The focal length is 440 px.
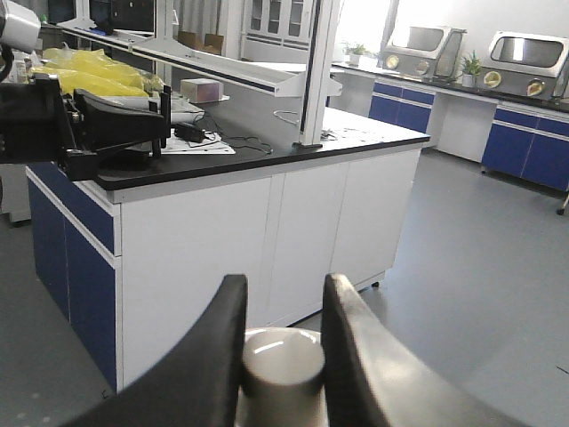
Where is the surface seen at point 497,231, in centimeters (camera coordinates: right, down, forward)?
(149.5, 23.0, 308.6)

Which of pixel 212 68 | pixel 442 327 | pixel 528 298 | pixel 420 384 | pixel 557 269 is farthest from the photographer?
pixel 557 269

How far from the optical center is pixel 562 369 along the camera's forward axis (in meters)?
1.802

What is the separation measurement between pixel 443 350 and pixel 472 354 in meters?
0.118

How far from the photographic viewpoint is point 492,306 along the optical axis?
7.160 feet

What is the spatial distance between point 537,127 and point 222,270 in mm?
3720

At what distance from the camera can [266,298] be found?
1.629m

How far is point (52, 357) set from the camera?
60.48 inches

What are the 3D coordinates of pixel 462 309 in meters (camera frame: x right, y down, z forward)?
(0.867, 0.532, 2.135)

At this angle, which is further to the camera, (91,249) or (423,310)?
(423,310)

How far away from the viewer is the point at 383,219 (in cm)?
201.4

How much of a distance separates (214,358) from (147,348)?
1375mm

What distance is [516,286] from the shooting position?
2.397 metres

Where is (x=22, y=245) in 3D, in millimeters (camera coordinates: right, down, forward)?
(-1309, 234, 2250)

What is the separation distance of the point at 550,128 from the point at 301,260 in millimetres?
3343

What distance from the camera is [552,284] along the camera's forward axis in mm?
2462

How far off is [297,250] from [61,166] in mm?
1362

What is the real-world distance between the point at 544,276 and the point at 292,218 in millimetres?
1795

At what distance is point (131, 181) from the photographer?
109.7 cm

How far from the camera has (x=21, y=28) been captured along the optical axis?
0.990ft

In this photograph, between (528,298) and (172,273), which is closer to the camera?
(172,273)

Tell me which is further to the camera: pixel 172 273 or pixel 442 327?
pixel 442 327

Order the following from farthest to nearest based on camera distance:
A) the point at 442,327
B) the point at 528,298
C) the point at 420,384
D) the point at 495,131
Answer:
the point at 495,131 > the point at 528,298 > the point at 442,327 > the point at 420,384
